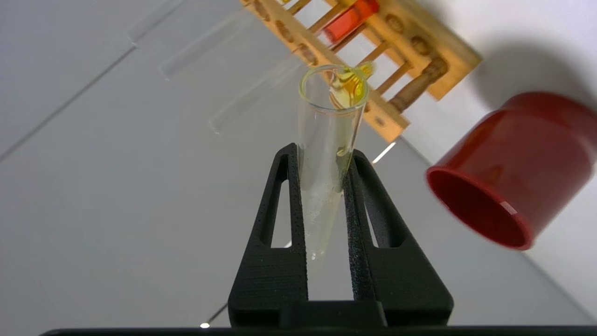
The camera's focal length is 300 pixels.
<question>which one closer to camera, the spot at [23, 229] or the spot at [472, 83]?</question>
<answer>The spot at [472, 83].</answer>
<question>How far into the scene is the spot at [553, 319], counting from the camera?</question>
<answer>16.2 inches.</answer>
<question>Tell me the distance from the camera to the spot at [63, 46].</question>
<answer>19.3 inches.</answer>
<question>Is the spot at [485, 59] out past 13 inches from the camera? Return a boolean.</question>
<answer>False</answer>
